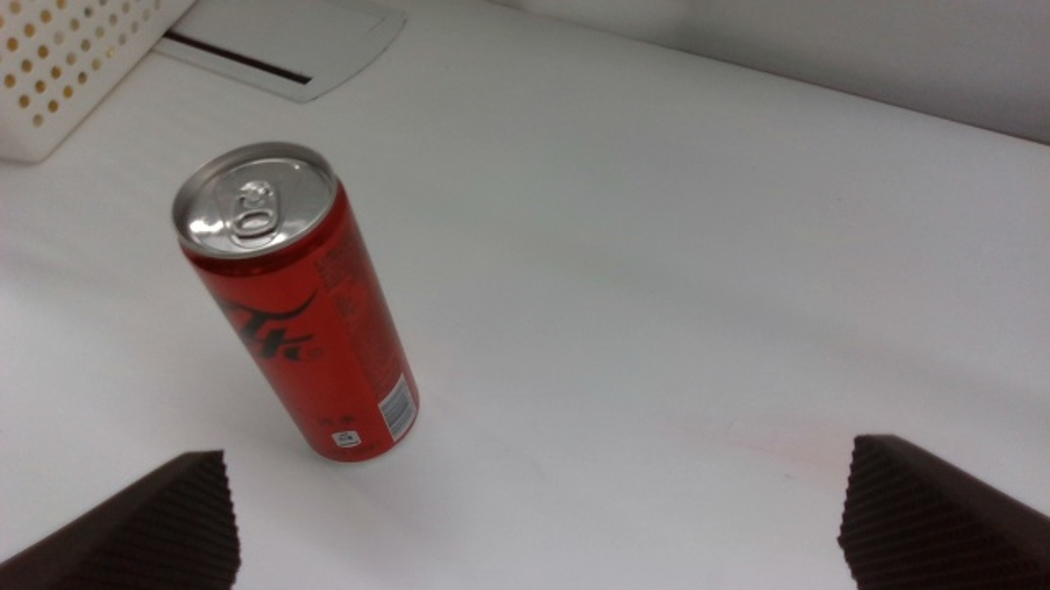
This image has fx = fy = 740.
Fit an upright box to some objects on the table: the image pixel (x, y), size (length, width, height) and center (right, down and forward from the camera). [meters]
1. red soda can: [269, 230], [0.051, 0.046, 0.157], [-0.080, 0.020, 0.294] m

